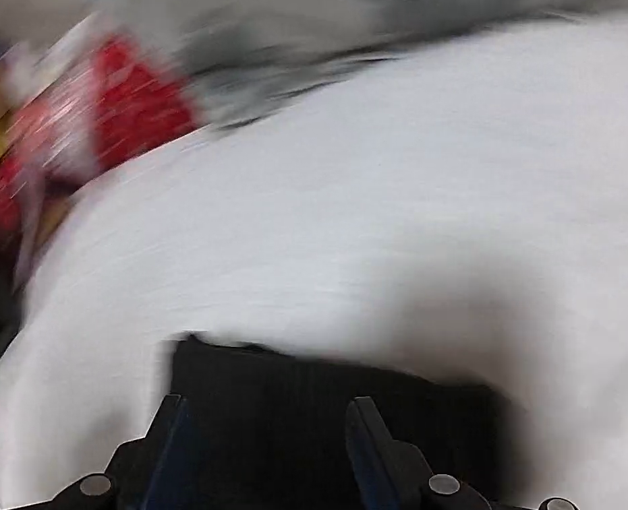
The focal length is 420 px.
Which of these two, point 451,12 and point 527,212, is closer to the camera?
point 527,212

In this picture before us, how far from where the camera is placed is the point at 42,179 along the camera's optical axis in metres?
0.719

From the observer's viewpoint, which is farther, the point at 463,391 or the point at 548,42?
the point at 548,42

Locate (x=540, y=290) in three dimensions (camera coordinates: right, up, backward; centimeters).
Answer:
(11.6, -1.5, -18.9)

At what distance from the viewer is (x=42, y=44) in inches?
31.14

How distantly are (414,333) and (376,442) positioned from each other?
0.424 feet

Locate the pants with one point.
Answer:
(320, 442)

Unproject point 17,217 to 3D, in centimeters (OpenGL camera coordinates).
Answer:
(-68.3, 10.6, -79.4)

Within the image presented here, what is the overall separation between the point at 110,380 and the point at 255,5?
391 millimetres

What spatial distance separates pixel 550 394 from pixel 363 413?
0.371 feet

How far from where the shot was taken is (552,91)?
25.8cm

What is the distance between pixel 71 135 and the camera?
65.8cm

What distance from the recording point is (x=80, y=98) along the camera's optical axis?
0.622m

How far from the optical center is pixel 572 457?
138 mm

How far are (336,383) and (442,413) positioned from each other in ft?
0.193

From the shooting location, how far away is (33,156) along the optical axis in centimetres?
70.8

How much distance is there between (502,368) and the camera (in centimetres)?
17.8

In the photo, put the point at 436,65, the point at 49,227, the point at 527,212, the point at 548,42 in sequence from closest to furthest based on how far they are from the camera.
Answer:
1. the point at 527,212
2. the point at 548,42
3. the point at 436,65
4. the point at 49,227
